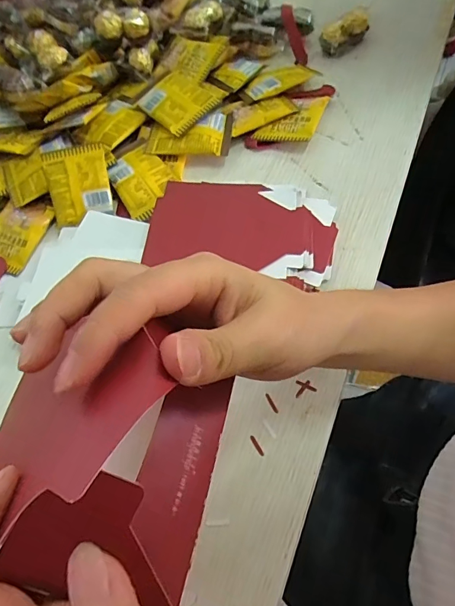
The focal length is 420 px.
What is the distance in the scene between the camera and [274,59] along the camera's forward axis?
558 millimetres

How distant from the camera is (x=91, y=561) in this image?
0.109 m

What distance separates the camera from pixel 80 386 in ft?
0.413

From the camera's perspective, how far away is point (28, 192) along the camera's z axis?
1.515 ft

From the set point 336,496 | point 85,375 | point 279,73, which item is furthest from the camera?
point 279,73

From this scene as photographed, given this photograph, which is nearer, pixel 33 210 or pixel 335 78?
pixel 33 210

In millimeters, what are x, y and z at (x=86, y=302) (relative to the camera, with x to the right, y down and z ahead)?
(-54, 0, 161)

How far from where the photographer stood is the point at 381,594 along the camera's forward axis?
369 mm

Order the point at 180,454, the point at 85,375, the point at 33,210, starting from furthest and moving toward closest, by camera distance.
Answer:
the point at 33,210, the point at 180,454, the point at 85,375

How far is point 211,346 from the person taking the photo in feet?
0.484

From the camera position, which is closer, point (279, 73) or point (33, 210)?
point (33, 210)

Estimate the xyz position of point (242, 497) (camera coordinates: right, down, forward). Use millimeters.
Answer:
(11, 142, 305)

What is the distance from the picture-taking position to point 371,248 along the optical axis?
394 millimetres

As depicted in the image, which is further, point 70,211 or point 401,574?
point 70,211

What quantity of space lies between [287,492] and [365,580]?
6.18 inches

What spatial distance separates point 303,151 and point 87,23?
0.326 m

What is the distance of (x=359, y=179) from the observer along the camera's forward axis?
438mm

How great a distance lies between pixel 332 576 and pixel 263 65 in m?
0.585

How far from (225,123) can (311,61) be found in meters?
0.167

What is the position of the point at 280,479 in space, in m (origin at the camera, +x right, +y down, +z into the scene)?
(0.039, 0.130, 0.308)

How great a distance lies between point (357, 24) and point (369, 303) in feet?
1.551

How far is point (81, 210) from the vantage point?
0.452m

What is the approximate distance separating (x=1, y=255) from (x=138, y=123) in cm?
21.3
